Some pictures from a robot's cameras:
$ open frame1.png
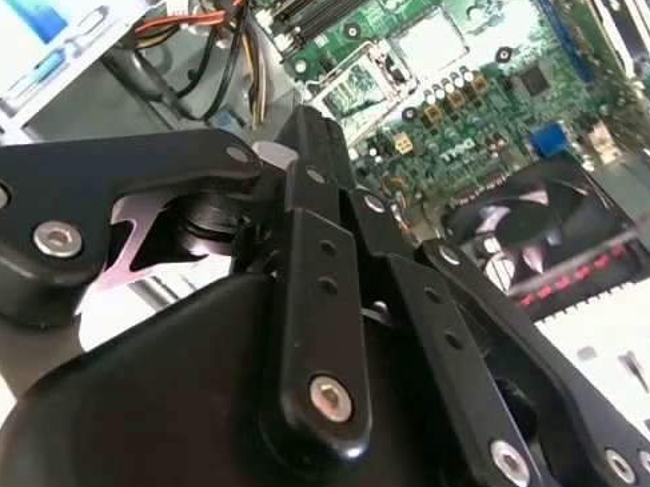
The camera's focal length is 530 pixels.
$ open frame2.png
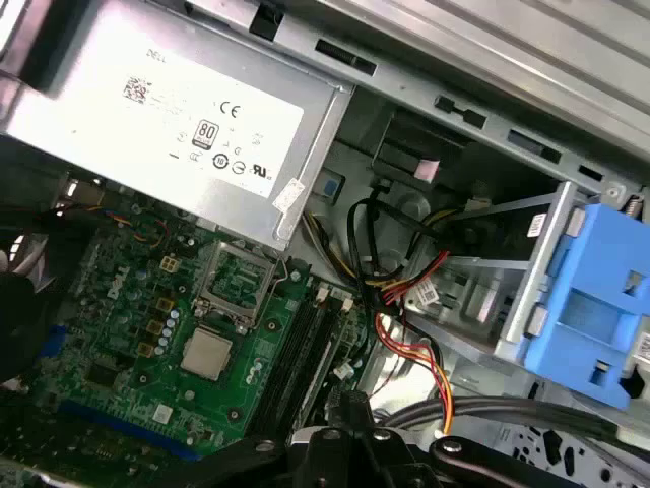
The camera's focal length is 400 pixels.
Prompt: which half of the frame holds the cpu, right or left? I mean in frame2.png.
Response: Left

